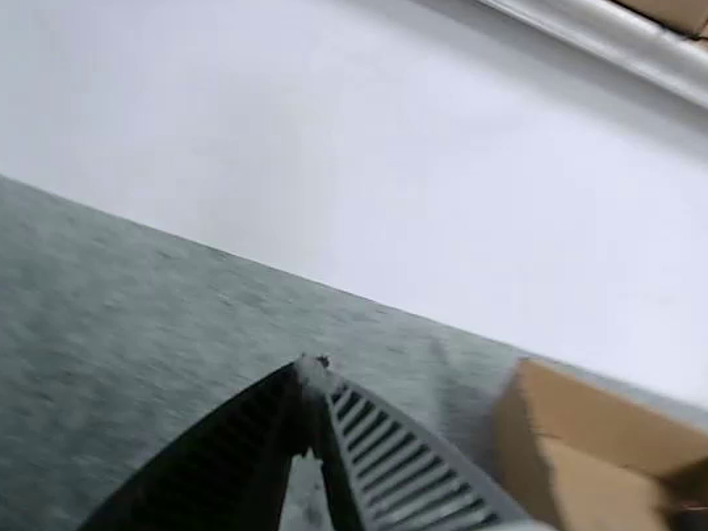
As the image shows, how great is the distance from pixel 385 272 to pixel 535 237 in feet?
0.424

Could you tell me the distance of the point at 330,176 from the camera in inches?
18.52

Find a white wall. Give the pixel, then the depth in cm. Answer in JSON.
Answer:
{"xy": [318, 139], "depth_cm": 45.8}

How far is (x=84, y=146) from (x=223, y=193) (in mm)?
108

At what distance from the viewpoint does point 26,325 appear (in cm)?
32.4

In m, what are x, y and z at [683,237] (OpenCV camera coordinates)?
(0.280, -0.024, 0.512)

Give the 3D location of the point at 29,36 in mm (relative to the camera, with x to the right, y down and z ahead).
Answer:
(-228, -161, 418)

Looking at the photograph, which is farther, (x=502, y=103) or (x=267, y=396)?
(x=502, y=103)

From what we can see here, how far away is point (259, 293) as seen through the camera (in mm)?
447

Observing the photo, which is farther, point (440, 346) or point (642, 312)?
point (642, 312)

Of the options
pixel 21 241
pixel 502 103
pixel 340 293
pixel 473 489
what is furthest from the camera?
pixel 340 293

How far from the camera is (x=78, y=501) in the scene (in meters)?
0.243

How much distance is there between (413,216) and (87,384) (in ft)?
0.926

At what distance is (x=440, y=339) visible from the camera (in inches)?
19.53

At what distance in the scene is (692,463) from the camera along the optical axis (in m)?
0.412

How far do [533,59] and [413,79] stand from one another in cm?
9.0

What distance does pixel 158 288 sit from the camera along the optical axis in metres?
0.403

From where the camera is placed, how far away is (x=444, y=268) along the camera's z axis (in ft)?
1.675
